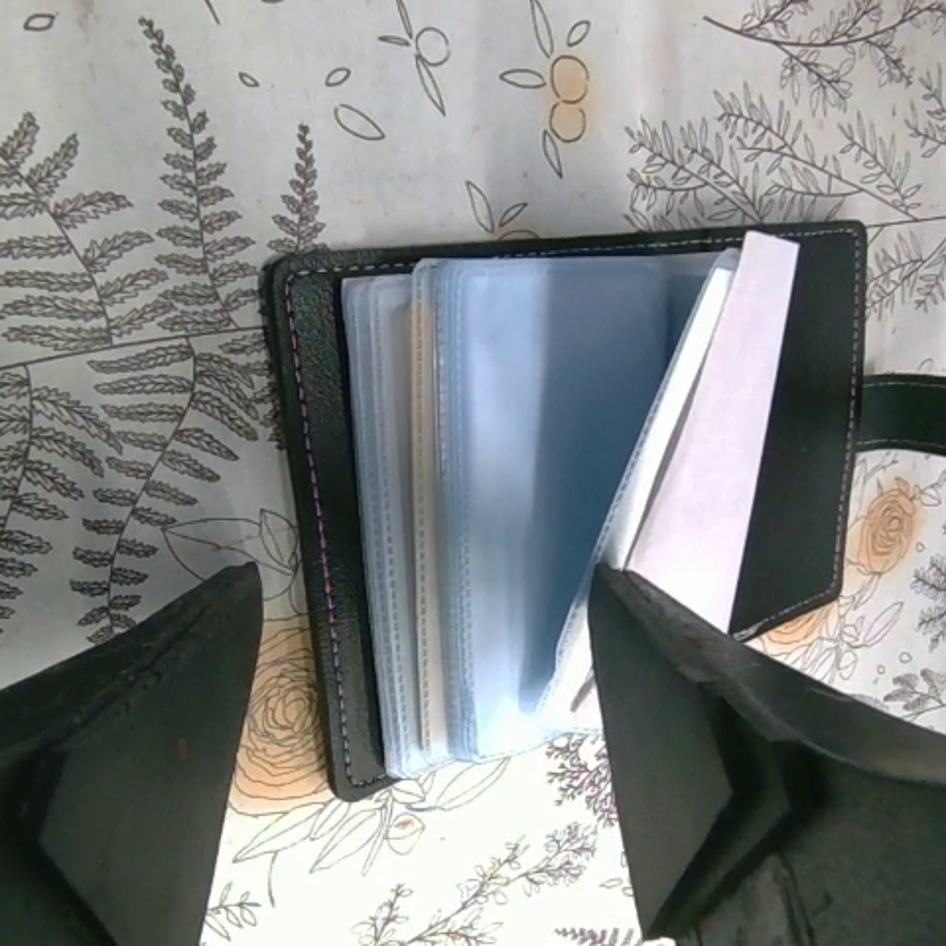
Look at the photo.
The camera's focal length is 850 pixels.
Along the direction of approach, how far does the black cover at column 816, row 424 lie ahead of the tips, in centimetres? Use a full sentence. Counting only the direction the gripper points, the black cover at column 816, row 424 is ahead of the jaw tips by 7.1 centimetres.
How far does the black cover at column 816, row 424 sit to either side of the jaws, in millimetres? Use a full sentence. The TCP must translate sideways to align with the black cover at column 816, row 424, by 99 millimetres right.
